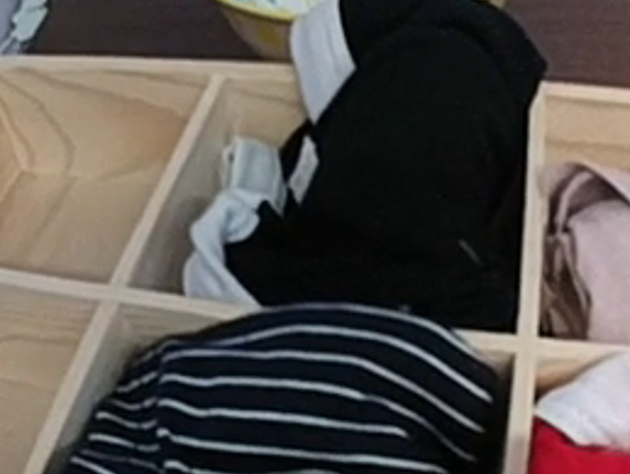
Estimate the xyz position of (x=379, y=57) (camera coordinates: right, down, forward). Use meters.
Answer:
(0.015, -0.043, 0.192)

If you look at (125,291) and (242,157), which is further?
(242,157)

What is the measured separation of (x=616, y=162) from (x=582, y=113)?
0.02m

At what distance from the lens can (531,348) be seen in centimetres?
15.2

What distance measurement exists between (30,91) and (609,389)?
0.19 metres

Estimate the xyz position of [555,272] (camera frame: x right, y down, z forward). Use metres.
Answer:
(0.052, 0.008, 0.173)

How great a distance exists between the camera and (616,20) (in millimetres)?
314

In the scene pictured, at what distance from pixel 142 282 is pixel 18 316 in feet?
0.11

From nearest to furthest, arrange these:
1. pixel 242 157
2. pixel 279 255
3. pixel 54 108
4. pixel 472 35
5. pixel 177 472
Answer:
pixel 177 472 < pixel 279 255 < pixel 472 35 < pixel 242 157 < pixel 54 108

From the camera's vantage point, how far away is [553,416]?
0.464ft

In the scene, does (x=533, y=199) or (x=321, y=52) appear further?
(x=321, y=52)

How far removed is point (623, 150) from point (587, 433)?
9.4cm

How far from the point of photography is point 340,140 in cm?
18.6

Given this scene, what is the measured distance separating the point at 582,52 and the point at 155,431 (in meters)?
0.23

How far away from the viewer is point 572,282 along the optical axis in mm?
170

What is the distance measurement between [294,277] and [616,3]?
23.2cm

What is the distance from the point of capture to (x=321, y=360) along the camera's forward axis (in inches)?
5.79

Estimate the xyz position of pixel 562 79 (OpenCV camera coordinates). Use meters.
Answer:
(0.092, -0.058, 0.290)

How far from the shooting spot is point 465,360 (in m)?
0.15

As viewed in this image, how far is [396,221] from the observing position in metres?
0.17

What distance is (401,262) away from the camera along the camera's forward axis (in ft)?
0.54

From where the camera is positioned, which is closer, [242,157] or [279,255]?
[279,255]

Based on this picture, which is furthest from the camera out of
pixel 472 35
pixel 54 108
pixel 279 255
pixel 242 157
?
pixel 54 108
